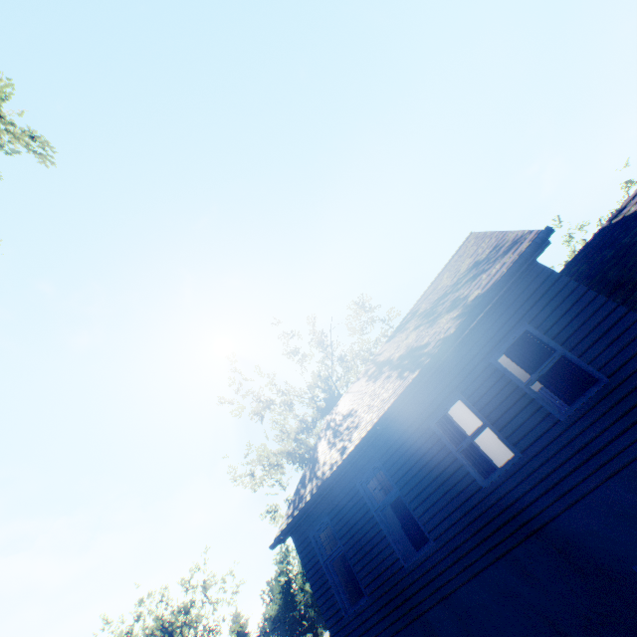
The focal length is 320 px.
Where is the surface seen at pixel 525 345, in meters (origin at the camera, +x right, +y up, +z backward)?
(4.37, -0.58, -6.73)

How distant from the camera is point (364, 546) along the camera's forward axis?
26.6ft

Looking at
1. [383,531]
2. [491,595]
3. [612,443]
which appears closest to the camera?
[612,443]

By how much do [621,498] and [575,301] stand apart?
3.27 m

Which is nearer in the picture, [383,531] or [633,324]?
[633,324]

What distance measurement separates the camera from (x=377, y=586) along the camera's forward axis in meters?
7.67

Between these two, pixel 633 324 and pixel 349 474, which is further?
pixel 349 474

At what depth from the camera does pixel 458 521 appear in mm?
6652

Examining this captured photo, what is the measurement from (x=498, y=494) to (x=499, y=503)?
0.16 metres

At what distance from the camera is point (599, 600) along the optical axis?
5016mm

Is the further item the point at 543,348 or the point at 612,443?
the point at 543,348

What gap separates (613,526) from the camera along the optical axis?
5043 millimetres

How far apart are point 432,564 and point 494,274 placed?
255 inches

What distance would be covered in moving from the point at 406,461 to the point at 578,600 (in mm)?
3465

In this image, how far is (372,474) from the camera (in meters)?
8.77

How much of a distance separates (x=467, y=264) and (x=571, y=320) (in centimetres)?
445

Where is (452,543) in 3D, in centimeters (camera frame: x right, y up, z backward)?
(280, -471, -666)

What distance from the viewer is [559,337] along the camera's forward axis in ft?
19.5

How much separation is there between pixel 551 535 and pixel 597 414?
2.27 meters

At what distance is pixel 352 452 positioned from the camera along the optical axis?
8.31 meters

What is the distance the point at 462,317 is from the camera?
284 inches

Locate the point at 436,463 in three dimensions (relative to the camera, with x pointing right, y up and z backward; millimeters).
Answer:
(2656, -3261, -7172)

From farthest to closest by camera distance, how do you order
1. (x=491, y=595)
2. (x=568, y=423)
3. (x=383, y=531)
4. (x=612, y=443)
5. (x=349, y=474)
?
(x=349, y=474) → (x=383, y=531) → (x=491, y=595) → (x=568, y=423) → (x=612, y=443)
